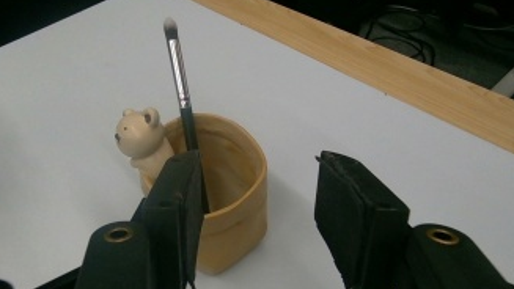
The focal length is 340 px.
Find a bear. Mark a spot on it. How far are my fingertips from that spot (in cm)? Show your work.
Where the fingertips would meet: at (257, 186), depth: about 11.2 cm
Bear: at (142, 140), depth: about 17.8 cm
Forward = object depth - fingertip depth = 17.8 - 11.2 = 6.6 cm
Right of the fingertips: about -5.5 cm
Down from the fingertips: about -2.0 cm
Distance = sqrt(forward^2 + right^2 + down^2) = sqrt(6.6^2 + (-5.5)^2 + (-2.0)^2) = 8.8 cm
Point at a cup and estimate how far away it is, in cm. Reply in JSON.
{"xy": [234, 164], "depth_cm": 23.2}
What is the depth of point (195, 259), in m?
0.088
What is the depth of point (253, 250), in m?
0.237
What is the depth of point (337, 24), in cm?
151.3
